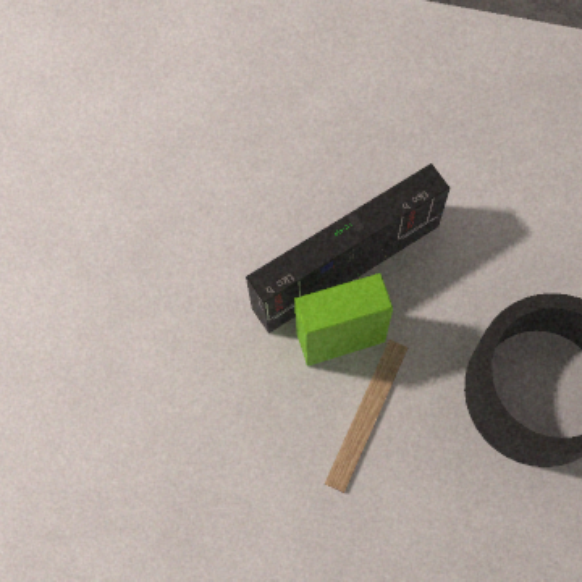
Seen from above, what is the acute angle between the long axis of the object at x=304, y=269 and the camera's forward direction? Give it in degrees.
61 degrees
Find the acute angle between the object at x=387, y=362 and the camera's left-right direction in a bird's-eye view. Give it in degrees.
65 degrees
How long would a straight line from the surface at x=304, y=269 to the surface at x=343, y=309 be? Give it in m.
0.036 m
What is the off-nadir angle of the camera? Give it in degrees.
18 degrees
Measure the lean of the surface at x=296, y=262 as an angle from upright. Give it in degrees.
90 degrees
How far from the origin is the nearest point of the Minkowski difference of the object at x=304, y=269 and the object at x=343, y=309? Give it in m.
0.010 m
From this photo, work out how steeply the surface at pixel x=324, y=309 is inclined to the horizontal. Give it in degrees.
0 degrees
